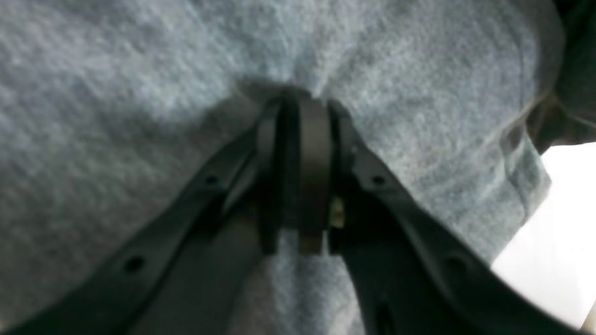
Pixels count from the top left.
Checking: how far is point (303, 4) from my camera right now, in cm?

approximately 12.7cm

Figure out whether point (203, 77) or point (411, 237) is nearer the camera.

point (411, 237)

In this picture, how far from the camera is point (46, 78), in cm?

approximately 9.5cm

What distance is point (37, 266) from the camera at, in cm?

approximately 9.9cm

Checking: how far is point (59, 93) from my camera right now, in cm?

approximately 9.7cm

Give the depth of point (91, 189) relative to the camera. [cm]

approximately 10.2cm

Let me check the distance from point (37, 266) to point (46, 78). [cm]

approximately 5.1cm

